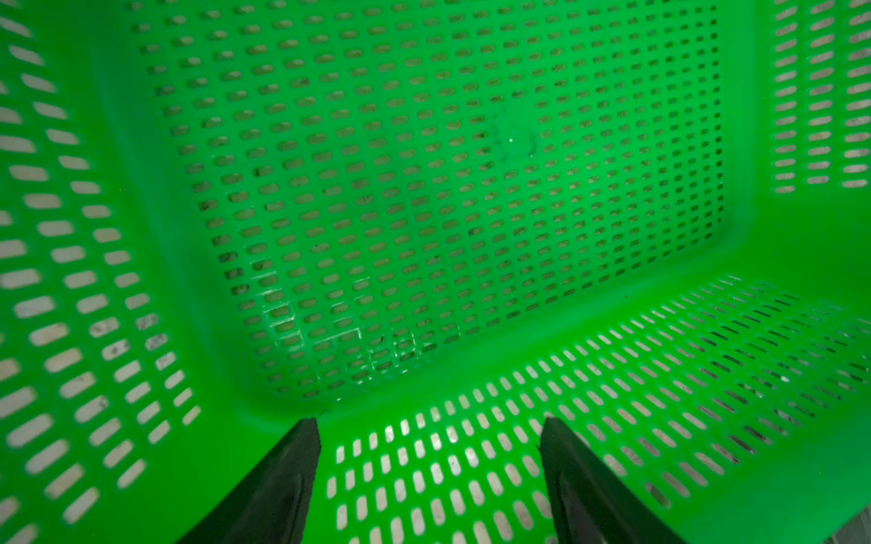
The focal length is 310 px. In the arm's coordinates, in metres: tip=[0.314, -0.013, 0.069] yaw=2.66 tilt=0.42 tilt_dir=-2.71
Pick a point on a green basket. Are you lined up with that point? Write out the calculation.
Green basket: at (428, 223)
Where the gripper would land: (390, 330)
Offset right in the image ≈ 0.024 m
Offset up in the image ≈ 0.061 m
Image right, in the arm's axes = (cos(yaw), sin(yaw)) = (cos(2.66), sin(2.66)) = (-0.886, 0.463)
Image up, in the arm's axes = (-sin(yaw), cos(yaw)) = (-0.463, -0.886)
Move = offset right × image right + offset up × image up = 0.024 × (-0.886, 0.463) + 0.061 × (-0.463, -0.886) = (-0.050, -0.043) m
Target = tip + move = (0.314, -0.013) + (-0.050, -0.043) = (0.264, -0.056) m
Length of the move = √((-0.050)² + (-0.043)²) = 0.066 m
Lined up (within 0.02 m)? 0.066 ≥ 0.02, so no
